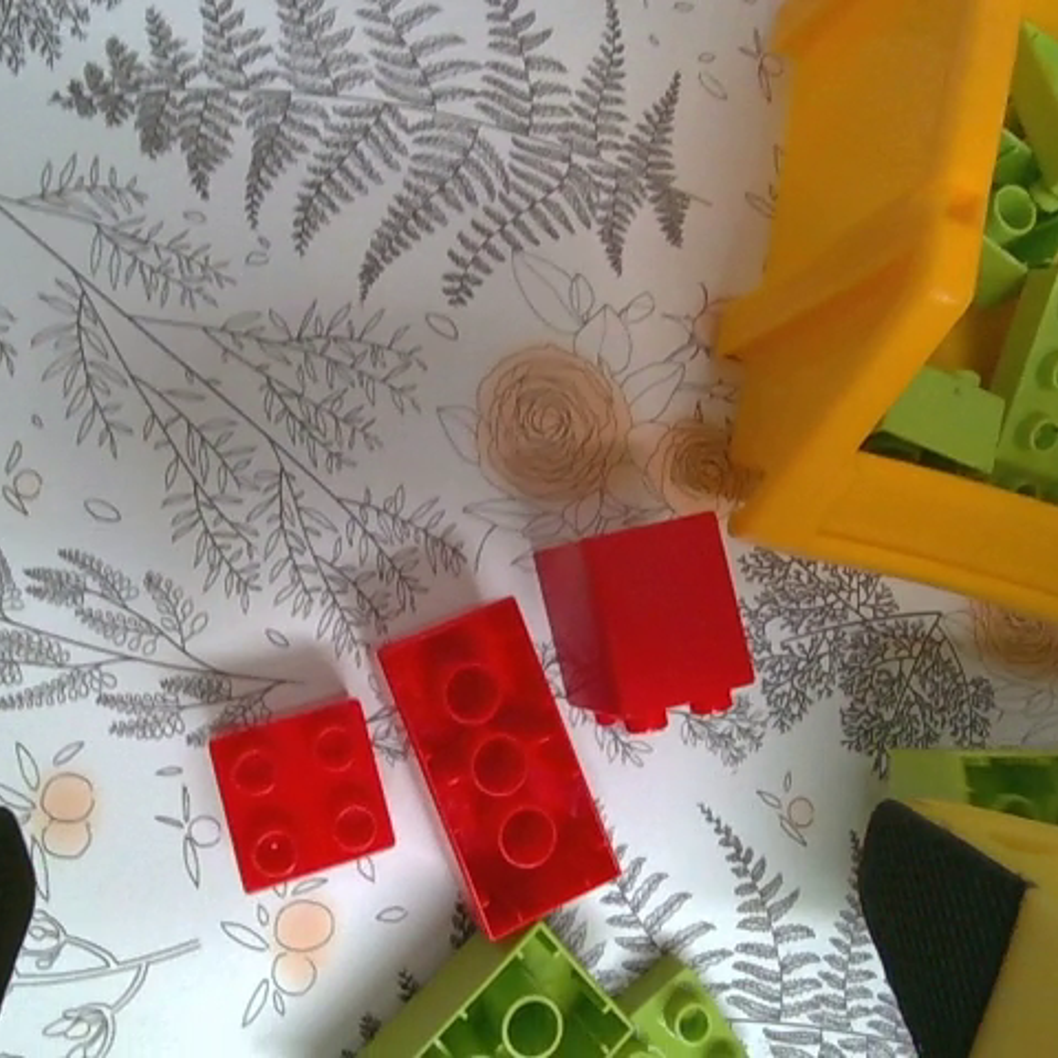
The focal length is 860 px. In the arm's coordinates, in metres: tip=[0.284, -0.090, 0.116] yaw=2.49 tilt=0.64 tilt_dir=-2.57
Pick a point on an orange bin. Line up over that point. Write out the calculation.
Orange bin: at (900, 82)
Spot straight below the gripper: (343, 759)
Offset right in the picture ≈ 0.116 m
Offset up in the picture ≈ 0.140 m
Picture right, in the arm's axes = (cos(yaw), sin(yaw)) = (cos(2.49), sin(2.49)) = (-0.795, 0.606)
Picture up, in the arm's axes = (-sin(yaw), cos(yaw)) = (-0.606, -0.795)
Move = offset right × picture right + offset up × picture up = 0.116 × (-0.795, 0.606) + 0.140 × (-0.606, -0.795) = (-0.177, -0.041) m
Goal = tip + move = (0.284, -0.090) + (-0.177, -0.041) = (0.107, -0.131) m
Distance to move = √((-0.177)² + (-0.041)²) = 0.182 m
Lined up before the move (within 0.02 m)? 0.182 ≥ 0.02, so no
